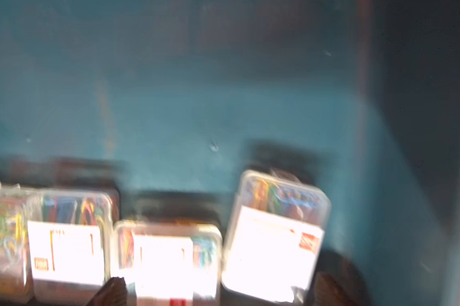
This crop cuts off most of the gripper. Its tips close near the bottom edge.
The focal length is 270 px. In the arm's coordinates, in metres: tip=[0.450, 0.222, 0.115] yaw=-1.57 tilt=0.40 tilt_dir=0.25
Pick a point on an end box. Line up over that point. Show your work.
End box: pixel (275, 235)
Spot straight below the gripper: (235, 216)
Gap right in the picture ~ 0.024 m
Gap up in the picture ~ -0.011 m
Picture right, in the arm's axes = (cos(yaw), sin(yaw)) = (cos(-1.57), sin(-1.57)) = (0.001, -1.000)
Picture up, in the arm's axes = (-sin(yaw), cos(yaw)) = (1.000, 0.001)
Move = gap right * picture right + gap up * picture up = 0.024 * (0.001, -1.000) + (-0.011) * (1.000, 0.001) = (-0.011, -0.024) m
Goal = tip + move = (0.450, 0.222) + (-0.011, -0.024) = (0.439, 0.198) m
Length of the move = sqrt((-0.011)**2 + (-0.024)**2) = 0.026 m
Lined up before the move (within 0.02 m)? 0.026 >= 0.02, so no
